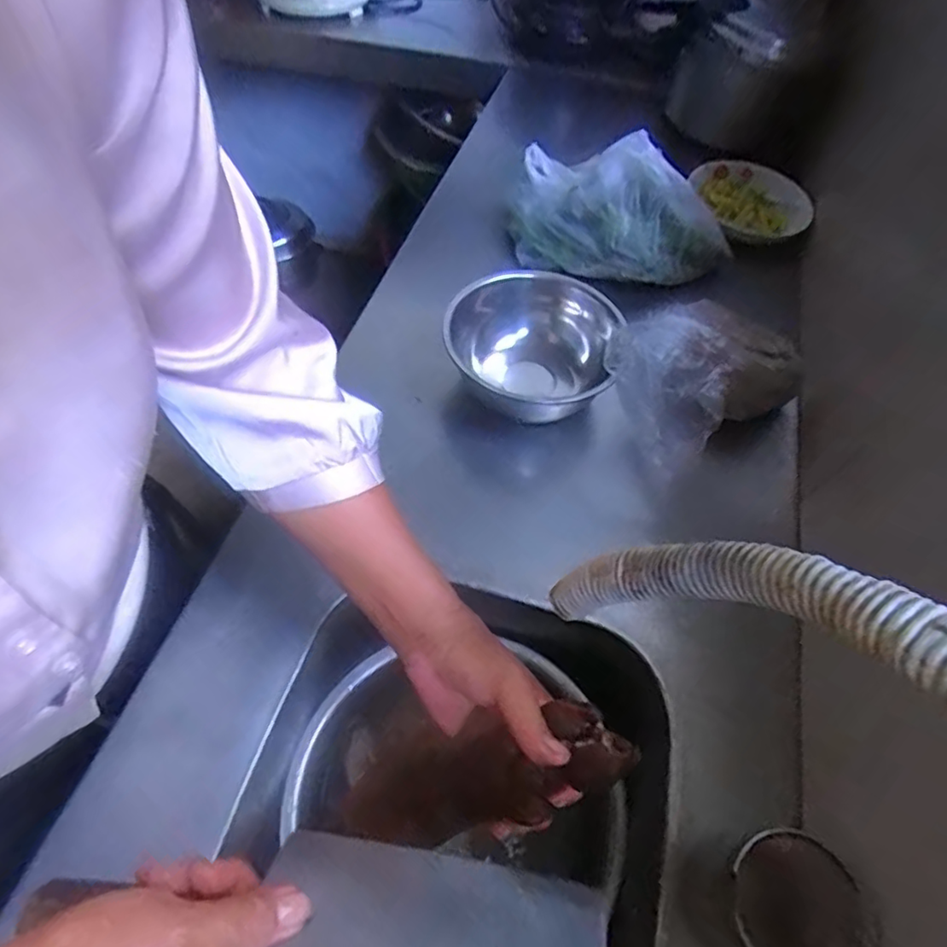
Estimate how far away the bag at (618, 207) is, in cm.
71.8
